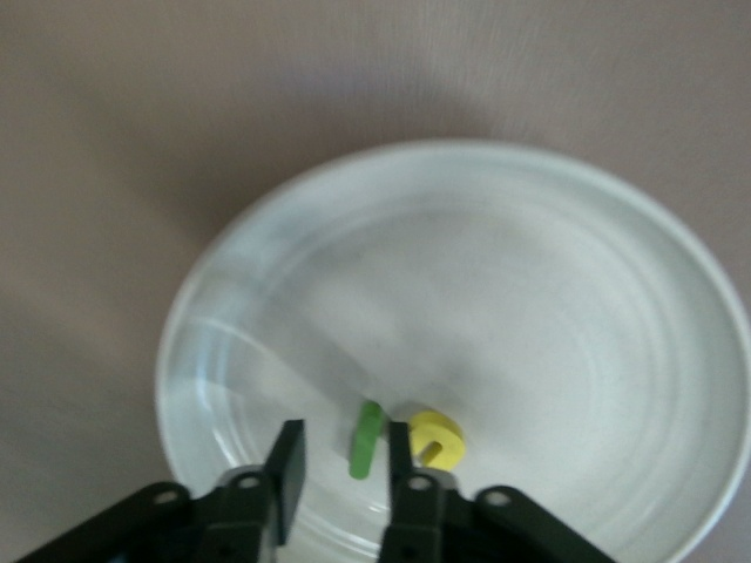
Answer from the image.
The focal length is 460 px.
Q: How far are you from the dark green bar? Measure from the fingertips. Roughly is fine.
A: 1 cm
